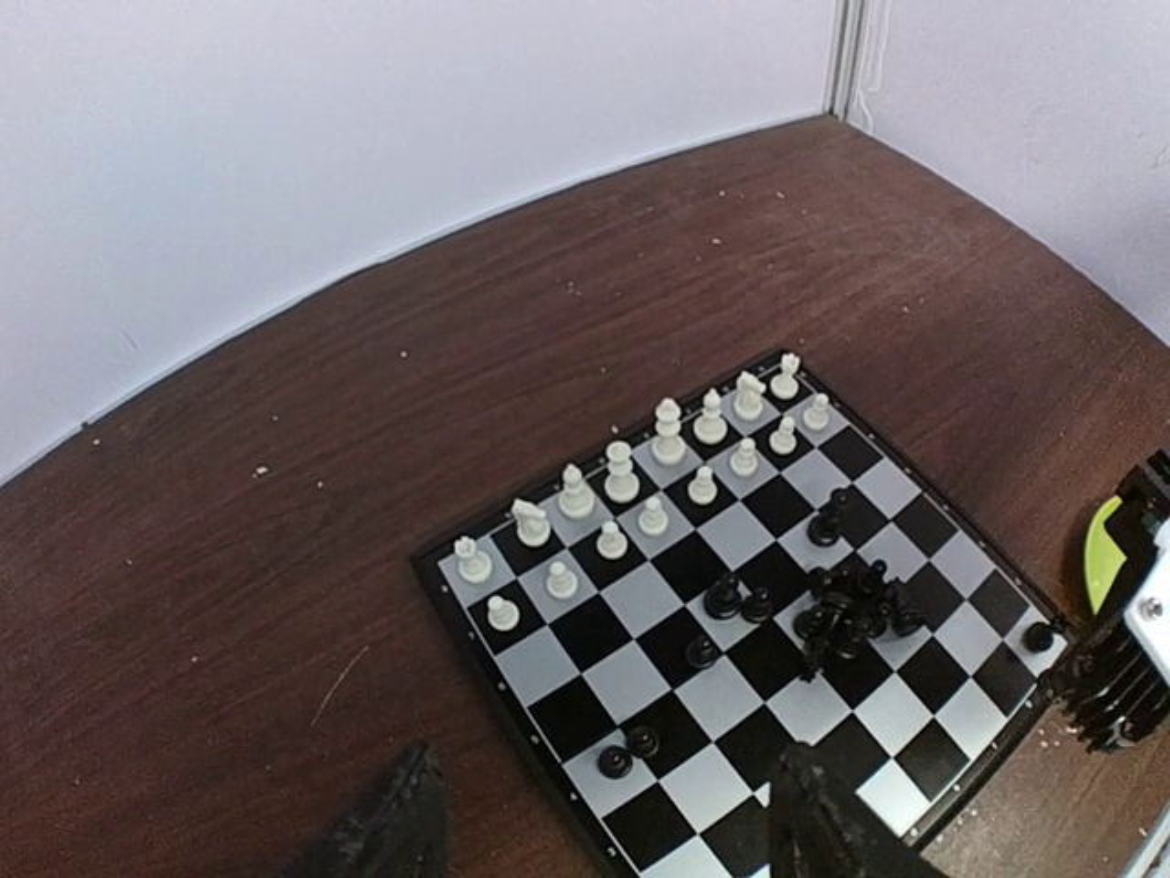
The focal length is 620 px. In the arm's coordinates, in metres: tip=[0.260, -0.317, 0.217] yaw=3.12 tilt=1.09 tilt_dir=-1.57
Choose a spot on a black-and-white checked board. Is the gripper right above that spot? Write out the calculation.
Black-and-white checked board: pixel (916, 717)
Where the gripper would land: (624, 834)
Gap right in the image ~ 0.146 m
Gap up in the image ~ 0.043 m
Image right, in the arm's axes = (cos(yaw), sin(yaw)) = (cos(3.12), sin(3.12)) = (-1.000, 0.022)
Image up, in the arm's axes = (-sin(yaw), cos(yaw)) = (-0.022, -1.000)
Move = gap right * image right + gap up * image up = 0.146 * (-1.000, 0.022) + 0.043 * (-0.022, -1.000) = (-0.147, -0.040) m
New position = tip + move = (0.260, -0.317) + (-0.147, -0.040) = (0.113, -0.357) m
Length of the move = sqrt((-0.147)**2 + (-0.040)**2) = 0.152 m
Lined up (within 0.02 m)? 0.152 >= 0.02, so no
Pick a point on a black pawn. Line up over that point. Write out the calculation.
Black pawn: pixel (827, 522)
Where the gripper would land: (624, 834)
Gap right in the image ~ 0.114 m
Gap up in the image ~ 0.153 m
Image right, in the arm's axes = (cos(yaw), sin(yaw)) = (cos(3.12), sin(3.12)) = (-1.000, 0.022)
Image up, in the arm's axes = (-sin(yaw), cos(yaw)) = (-0.022, -1.000)
Move = gap right * image right + gap up * image up = 0.114 * (-1.000, 0.022) + 0.153 * (-0.022, -1.000) = (-0.117, -0.150) m
New position = tip + move = (0.260, -0.317) + (-0.117, -0.150) = (0.143, -0.467) m
Length of the move = sqrt((-0.117)**2 + (-0.150)**2) = 0.190 m
Lined up already (within 0.02 m)? 0.190 >= 0.02, so no
